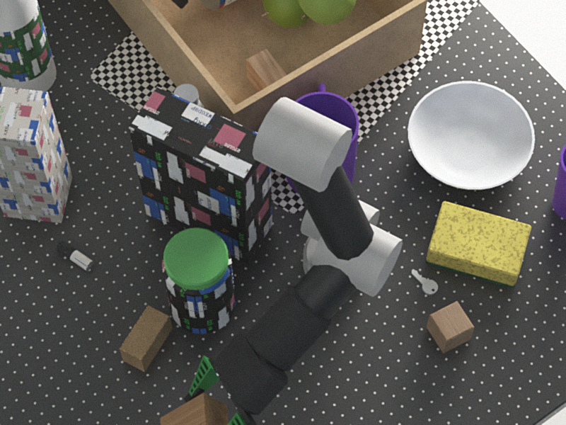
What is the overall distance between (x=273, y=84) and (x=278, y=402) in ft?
1.273

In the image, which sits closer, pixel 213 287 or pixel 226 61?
pixel 213 287

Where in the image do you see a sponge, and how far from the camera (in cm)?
(478, 244), 160.2 cm

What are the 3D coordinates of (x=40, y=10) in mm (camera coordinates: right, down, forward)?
(-337, -281, 1817)

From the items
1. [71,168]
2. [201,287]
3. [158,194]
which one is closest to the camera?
[201,287]

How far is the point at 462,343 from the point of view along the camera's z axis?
157.9 cm

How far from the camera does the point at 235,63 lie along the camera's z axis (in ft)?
5.806

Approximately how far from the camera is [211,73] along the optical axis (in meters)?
1.762

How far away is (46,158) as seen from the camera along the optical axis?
154.5 centimetres

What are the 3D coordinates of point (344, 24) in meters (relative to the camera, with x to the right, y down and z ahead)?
(0.084, -0.258, 1.799)

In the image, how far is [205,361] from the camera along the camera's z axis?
4.582 ft

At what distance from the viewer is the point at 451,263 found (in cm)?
160.9

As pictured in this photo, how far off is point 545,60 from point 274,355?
5.140 ft

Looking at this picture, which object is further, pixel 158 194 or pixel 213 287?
pixel 158 194

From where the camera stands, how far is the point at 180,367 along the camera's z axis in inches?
61.74

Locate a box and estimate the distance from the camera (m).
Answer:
[201,172], 1.480 m

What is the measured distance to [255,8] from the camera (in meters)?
1.813

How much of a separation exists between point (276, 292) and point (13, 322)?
0.324 m

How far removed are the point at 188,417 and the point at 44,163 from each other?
37.2 cm
